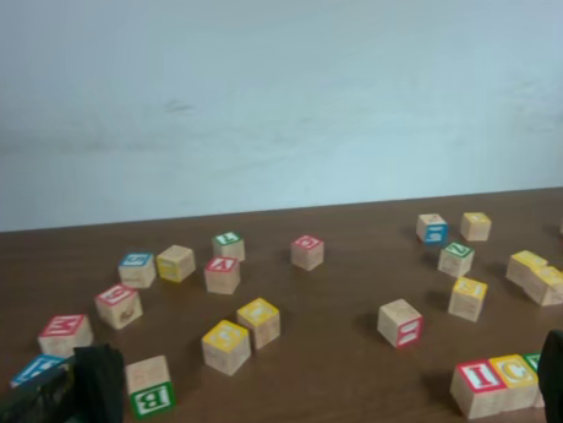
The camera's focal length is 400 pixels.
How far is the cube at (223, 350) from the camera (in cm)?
34.3
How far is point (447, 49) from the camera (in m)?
0.596
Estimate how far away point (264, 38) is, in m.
0.536
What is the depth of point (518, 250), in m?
0.552
